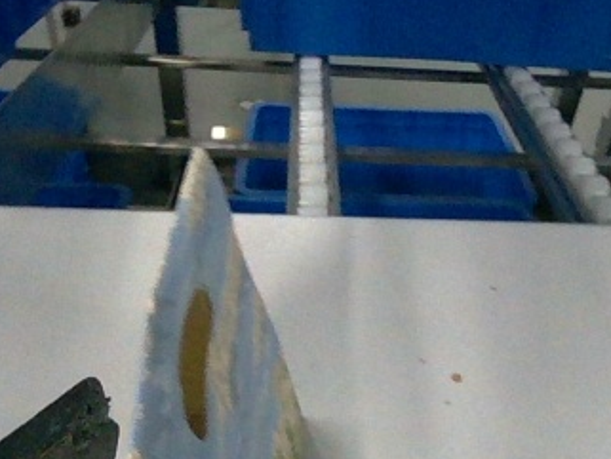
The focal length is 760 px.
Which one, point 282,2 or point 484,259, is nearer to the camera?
point 484,259

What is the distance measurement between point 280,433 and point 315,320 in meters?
0.107

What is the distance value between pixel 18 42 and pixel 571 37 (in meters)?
0.604

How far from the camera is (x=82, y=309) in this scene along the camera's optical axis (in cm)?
39.1

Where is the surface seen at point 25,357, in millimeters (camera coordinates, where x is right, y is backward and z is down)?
(-131, -369, 60)

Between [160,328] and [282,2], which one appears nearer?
[160,328]

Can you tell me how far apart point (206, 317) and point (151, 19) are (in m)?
0.901

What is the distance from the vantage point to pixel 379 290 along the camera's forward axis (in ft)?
1.314

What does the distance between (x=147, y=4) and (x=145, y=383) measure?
0.918 meters

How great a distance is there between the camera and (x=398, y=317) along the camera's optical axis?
15.25 inches

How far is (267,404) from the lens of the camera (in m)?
0.267

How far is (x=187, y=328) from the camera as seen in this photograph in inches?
7.73

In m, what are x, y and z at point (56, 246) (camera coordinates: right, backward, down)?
(-0.134, -0.421, 0.009)

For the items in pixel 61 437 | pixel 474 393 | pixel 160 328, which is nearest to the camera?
pixel 61 437

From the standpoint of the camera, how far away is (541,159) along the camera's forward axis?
69.5 cm

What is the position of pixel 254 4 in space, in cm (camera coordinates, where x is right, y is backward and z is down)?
(-5.2, -80.0, -23.4)

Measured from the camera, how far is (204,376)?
0.201m

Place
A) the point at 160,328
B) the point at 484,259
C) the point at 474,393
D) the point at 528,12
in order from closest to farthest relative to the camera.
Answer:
the point at 160,328
the point at 474,393
the point at 484,259
the point at 528,12

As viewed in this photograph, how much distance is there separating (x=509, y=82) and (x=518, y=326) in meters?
0.487

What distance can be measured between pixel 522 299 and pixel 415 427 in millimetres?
102

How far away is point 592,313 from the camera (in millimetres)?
393

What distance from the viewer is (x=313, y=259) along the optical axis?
417mm
